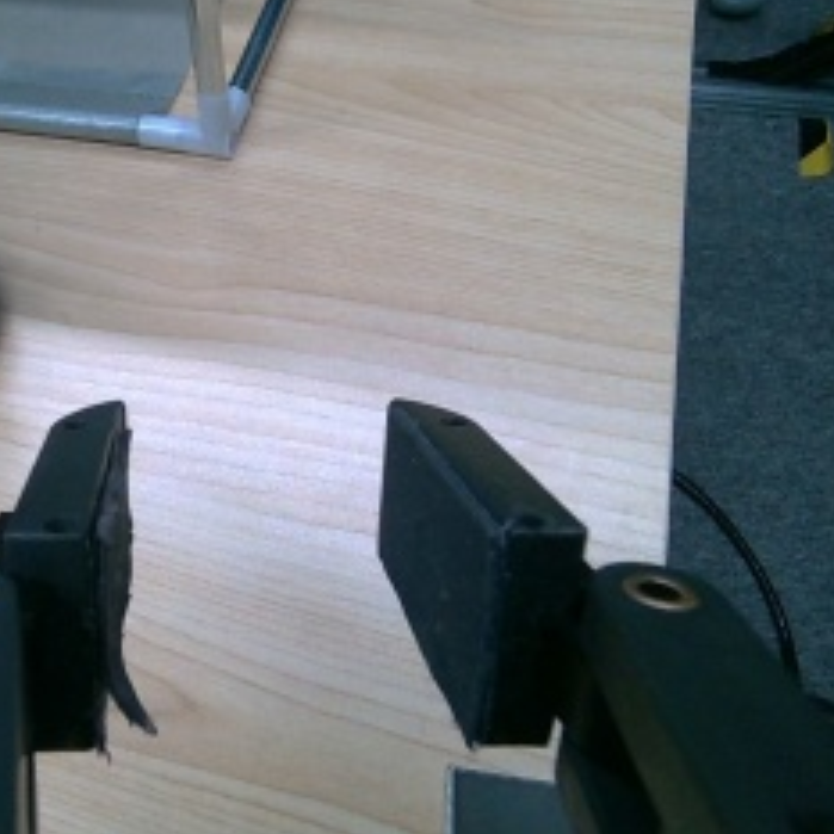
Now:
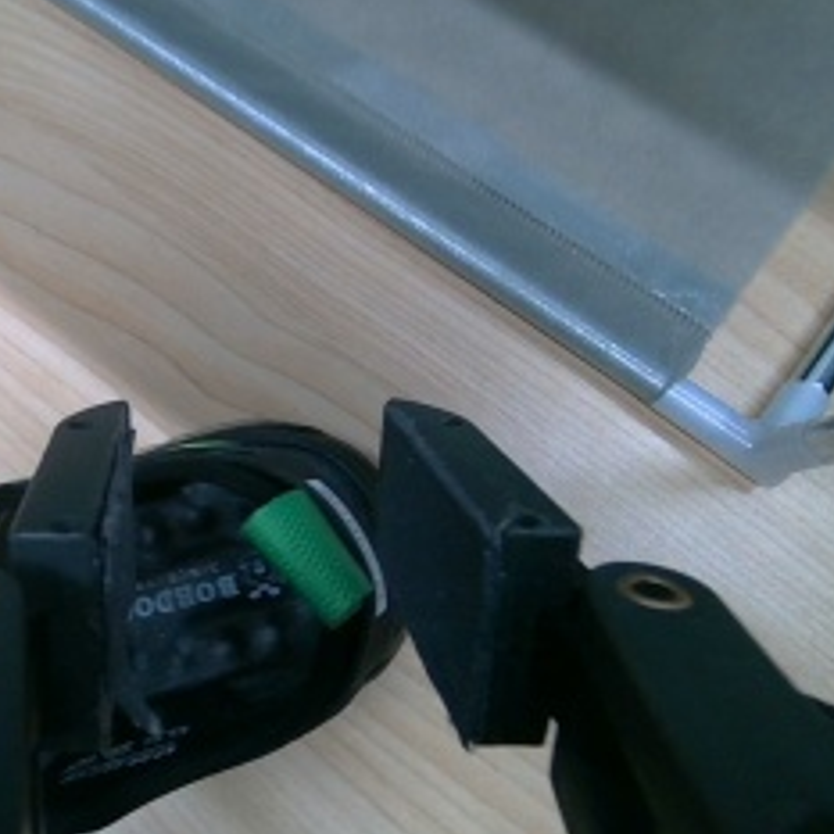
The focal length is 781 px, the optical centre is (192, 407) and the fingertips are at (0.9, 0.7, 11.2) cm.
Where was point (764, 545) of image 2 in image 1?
[248, 189]
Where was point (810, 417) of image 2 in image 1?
[243, 110]
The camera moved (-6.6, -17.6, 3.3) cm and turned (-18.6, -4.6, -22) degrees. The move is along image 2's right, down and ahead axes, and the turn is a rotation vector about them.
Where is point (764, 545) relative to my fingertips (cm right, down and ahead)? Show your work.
Same point in image 1: (248, 189)
Lens distortion: small
With the camera's turn undone = (248, 189) rotated by (18.6, 4.6, 22) degrees = (470, -63)
Parallax in y = -63 - 545 = -608 px
Pixels from centre = -63 - 407 = -470 px
Depth = (focal length * move down - pixels from centre * move ahead) / parallax = (781 * (-17.6) - (-470) * 3.3) / (-608) = (-13745.6 - (-1551)) / (-608) = -12194.6 / (-608) = 20.1 cm
Right of the camera: about 14.9 cm
Down from the camera: about 3.6 cm
Offset = (right, down, depth) - fingertips = (14.9, 3.6, 20.1) - (0.9, 0.7, 11.2) = (14.0, 2.9, 8.9) cm
Between the fingers? no
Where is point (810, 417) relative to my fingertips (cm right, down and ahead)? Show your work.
Same point in image 1: (243, 110)
Lens distortion: small
With the camera's turn undone = (243, 110) rotated by (18.6, 4.6, 22) degrees = (509, -168)
Parallax in y = -168 - 417 = -585 px
Pixels from centre = -168 - 407 = -575 px
Depth = (focal length * move down - pixels from centre * move ahead) / parallax = (781 * (-17.6) - (-575) * 3.3) / (-585) = (-13745.6 - (-1897.5)) / (-585) = -11848.1 / (-585) = 20.3 cm
Right of the camera: about 16.3 cm
Down from the camera: about 0.2 cm
Offset = (right, down, depth) - fingertips = (16.3, 0.2, 20.3) - (0.9, 0.7, 11.2) = (15.4, -0.5, 9.1) cm
Between the fingers? no
